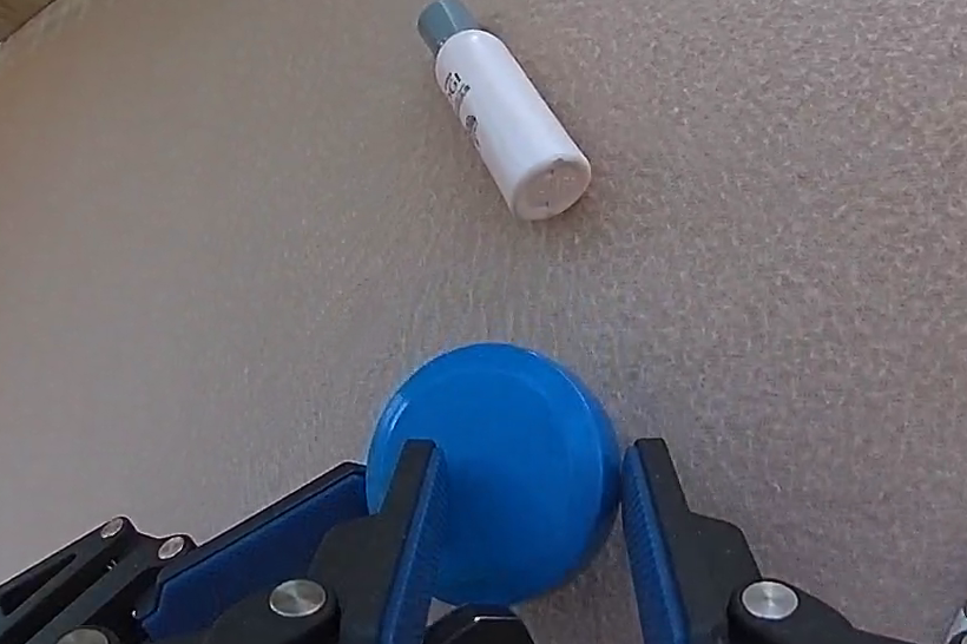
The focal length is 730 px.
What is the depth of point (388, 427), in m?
0.136
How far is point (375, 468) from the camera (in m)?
0.135
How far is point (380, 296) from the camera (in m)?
0.195
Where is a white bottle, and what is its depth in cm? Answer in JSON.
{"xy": [511, 116], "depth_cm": 16.2}
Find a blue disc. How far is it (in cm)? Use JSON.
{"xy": [493, 470], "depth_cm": 12.5}
